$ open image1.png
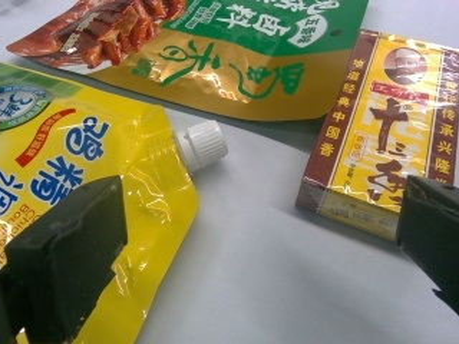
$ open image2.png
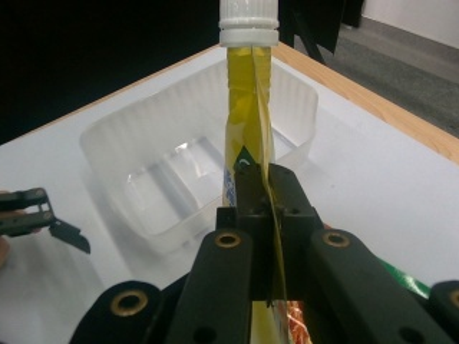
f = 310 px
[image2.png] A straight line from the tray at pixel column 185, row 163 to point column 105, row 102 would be 21.3 cm long.
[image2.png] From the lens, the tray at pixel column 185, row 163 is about 40.7 cm away.
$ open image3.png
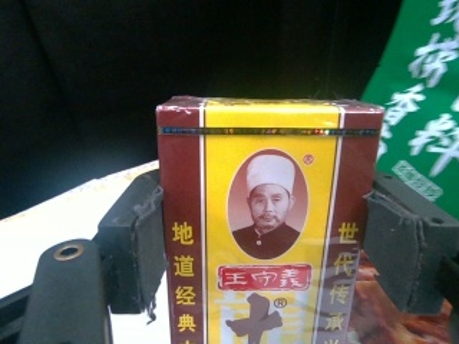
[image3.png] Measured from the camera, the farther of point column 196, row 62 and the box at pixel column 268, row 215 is point column 196, row 62.
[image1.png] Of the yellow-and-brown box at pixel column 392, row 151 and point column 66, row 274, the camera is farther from the yellow-and-brown box at pixel column 392, row 151.
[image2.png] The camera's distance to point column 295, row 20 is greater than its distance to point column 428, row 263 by 116.7 cm.
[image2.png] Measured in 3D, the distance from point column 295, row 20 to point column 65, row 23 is 97.7 cm.
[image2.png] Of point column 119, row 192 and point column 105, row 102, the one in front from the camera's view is point column 119, row 192.
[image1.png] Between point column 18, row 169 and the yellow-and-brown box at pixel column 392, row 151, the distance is 17.0 cm.
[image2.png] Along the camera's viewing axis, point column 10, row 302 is 31.9 cm out.
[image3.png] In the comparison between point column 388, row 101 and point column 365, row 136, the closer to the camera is point column 365, row 136.
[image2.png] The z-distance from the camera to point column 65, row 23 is 110.1 cm.
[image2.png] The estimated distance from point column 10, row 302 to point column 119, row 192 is 15.2 cm.
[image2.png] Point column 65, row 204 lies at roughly 39.0 cm from the camera.
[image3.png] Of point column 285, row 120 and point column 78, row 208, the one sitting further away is point column 78, row 208.
